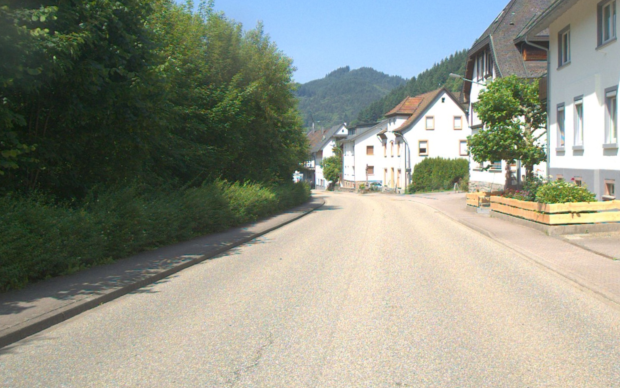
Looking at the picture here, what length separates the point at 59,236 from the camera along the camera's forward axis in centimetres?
1122

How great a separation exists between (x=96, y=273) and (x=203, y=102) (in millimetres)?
19595

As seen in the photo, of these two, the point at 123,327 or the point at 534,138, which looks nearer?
the point at 123,327

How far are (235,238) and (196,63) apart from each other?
13.3 metres

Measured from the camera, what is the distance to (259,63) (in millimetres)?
35187

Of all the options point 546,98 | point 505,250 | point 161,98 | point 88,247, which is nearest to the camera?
point 88,247

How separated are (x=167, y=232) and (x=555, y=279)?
9.57 metres

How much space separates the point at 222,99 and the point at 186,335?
24.8 m

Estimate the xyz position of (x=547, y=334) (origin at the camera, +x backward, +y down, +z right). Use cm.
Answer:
(-686, 139, 246)

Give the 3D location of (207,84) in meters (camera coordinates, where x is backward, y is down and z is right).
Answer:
(-32.21, -4.95, -4.88)

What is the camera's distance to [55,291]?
406 inches

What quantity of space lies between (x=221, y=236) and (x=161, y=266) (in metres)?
7.16

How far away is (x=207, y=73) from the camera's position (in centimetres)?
3160

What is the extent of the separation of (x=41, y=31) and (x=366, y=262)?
712cm

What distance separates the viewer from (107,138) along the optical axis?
17.9 m

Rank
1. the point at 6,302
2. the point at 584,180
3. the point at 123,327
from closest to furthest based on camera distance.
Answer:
1. the point at 123,327
2. the point at 6,302
3. the point at 584,180

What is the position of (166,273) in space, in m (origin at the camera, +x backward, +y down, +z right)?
(-12.40, 1.37, -2.60)

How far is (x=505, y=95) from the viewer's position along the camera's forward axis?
31023mm

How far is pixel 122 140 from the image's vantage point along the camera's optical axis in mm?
17135

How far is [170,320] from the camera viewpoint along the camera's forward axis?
27.2 feet

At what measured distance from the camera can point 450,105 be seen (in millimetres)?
78459

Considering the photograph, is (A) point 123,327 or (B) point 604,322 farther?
(A) point 123,327
